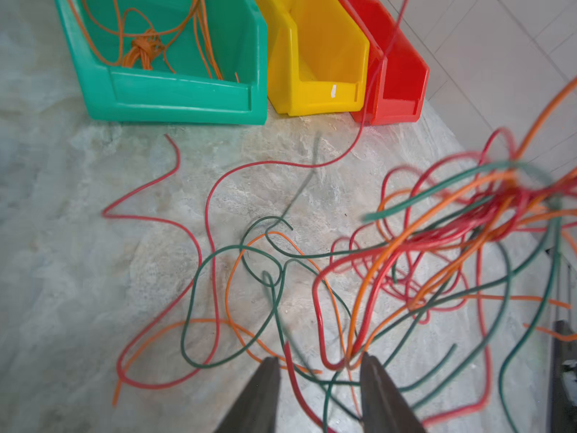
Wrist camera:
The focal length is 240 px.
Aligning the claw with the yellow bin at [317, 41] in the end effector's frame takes 0 cm to the left and 15 cm up.
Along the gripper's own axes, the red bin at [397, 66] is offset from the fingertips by 12 cm to the right, 13 cm up and 37 cm forward.
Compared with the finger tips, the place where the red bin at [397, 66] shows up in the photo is higher.
